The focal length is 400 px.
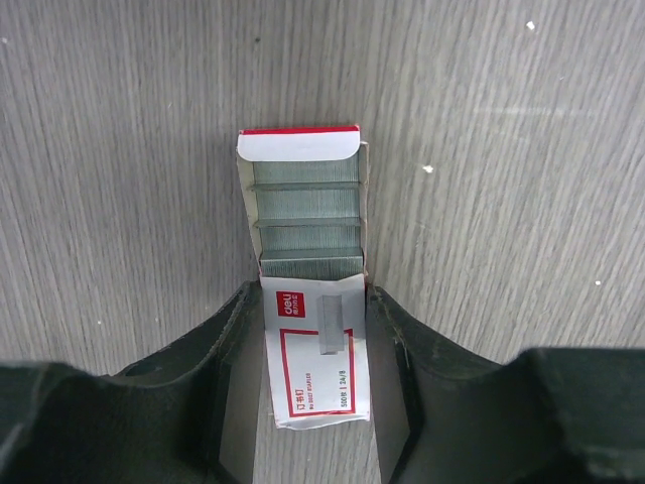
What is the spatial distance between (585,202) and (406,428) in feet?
0.348

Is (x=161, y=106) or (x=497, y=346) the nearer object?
(x=161, y=106)

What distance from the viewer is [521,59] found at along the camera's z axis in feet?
0.385

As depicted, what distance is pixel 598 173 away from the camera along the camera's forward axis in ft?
0.423

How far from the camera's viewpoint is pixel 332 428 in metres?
0.181

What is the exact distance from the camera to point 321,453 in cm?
18.8

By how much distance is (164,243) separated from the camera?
0.149 m

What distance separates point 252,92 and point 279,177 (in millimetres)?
29

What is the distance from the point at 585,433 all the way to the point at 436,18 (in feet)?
0.384

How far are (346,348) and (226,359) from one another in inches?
2.78

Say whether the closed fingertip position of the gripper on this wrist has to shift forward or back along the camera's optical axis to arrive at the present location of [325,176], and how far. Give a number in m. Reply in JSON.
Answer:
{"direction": "back", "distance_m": 0.024}

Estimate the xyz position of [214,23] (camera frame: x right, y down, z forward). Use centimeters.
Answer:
(-3.3, -6.7, 11.9)

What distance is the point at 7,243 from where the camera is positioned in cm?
15.4

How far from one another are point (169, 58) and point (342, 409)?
0.459ft

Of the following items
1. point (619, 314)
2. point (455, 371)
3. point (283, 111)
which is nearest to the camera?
point (455, 371)

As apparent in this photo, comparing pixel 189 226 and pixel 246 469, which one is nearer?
pixel 246 469

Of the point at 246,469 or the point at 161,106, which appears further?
the point at 161,106

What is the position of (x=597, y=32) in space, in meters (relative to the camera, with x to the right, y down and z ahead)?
(0.079, -0.061, 0.113)

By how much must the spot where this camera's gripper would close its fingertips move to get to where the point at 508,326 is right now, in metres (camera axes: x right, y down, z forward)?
(0.075, 0.014, 0.004)

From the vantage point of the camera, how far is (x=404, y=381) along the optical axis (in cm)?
7.5

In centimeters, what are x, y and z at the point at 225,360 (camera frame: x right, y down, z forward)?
(-2.0, 2.3, 8.0)

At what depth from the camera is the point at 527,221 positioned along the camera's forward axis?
0.448 feet

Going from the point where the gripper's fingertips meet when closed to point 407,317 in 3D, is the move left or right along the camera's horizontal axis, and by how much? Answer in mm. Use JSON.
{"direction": "right", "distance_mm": 26}

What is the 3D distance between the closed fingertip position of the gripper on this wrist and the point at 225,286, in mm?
36

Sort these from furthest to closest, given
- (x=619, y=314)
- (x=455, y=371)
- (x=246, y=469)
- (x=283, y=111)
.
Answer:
1. (x=619, y=314)
2. (x=283, y=111)
3. (x=246, y=469)
4. (x=455, y=371)

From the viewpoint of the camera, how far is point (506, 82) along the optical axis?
0.120m

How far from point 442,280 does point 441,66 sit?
7.4cm
